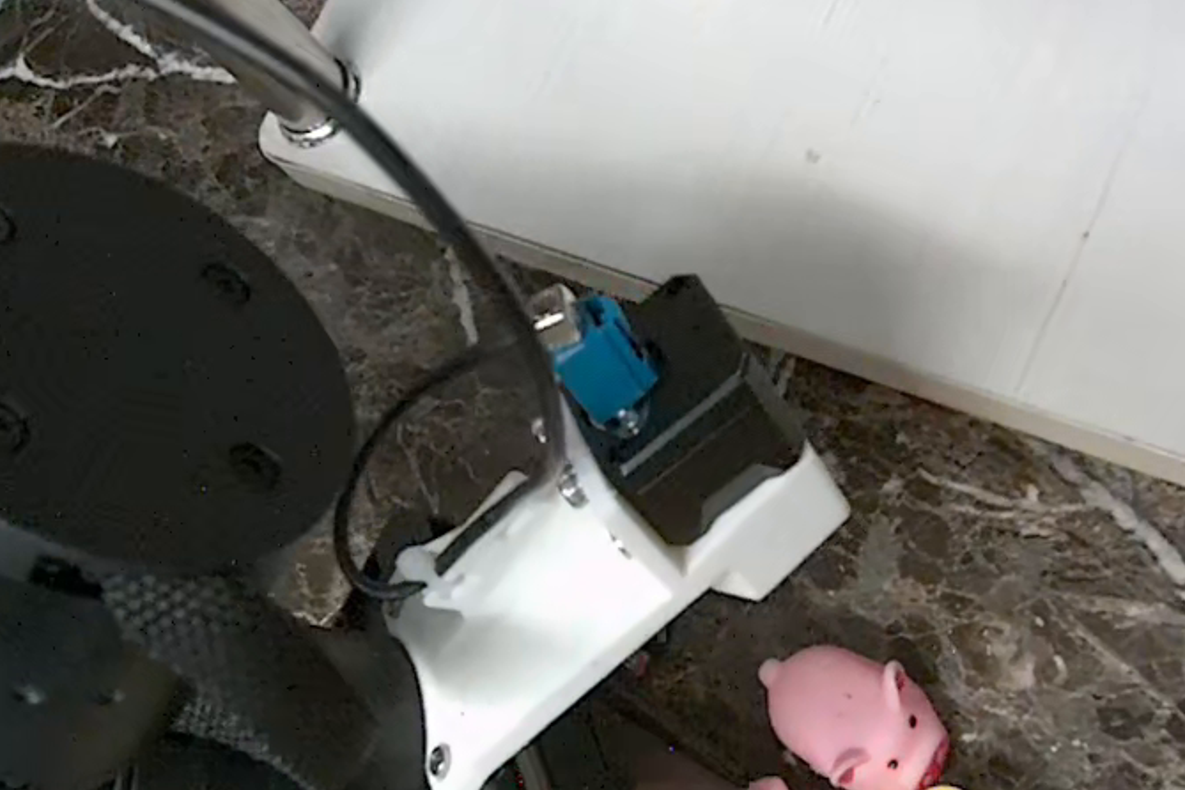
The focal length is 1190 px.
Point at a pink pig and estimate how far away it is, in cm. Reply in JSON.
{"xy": [861, 730], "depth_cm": 30.1}
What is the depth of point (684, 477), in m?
0.21
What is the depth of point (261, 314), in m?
0.16
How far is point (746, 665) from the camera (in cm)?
34.5
